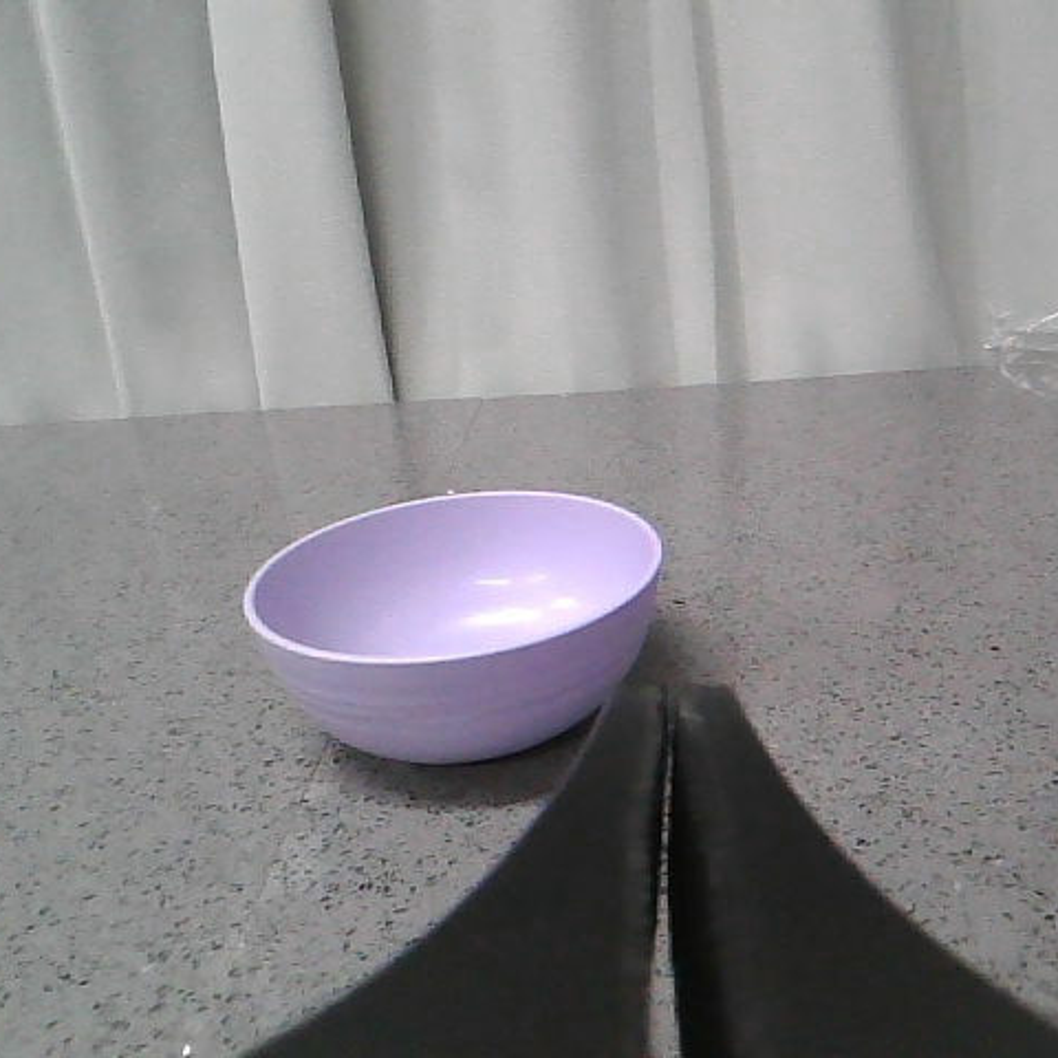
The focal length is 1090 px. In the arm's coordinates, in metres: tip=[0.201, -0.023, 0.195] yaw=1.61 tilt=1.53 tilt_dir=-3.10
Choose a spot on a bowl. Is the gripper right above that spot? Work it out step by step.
Bowl: pixel (457, 620)
Spot straight below the gripper: below the picture
Gap right in the picture: about -0.080 m
Gap up in the picture: about 0.256 m
Picture right, in the arm's axes = (cos(yaw), sin(yaw)) = (cos(1.61), sin(1.61)) = (-0.039, 0.999)
Picture up, in the arm's axes = (-sin(yaw), cos(yaw)) = (-0.999, -0.039)
Move = gap right * picture right + gap up * picture up = -0.080 * (-0.039, 0.999) + 0.256 * (-0.999, -0.039) = (-0.253, -0.090) m
Goal = tip + move = (0.201, -0.023) + (-0.253, -0.090) = (-0.052, -0.113) m
Distance to move = sqrt((-0.253)^2 + (-0.090)^2) = 0.269 m
Lined up (within 0.02 m)? 0.269 >= 0.02, so no
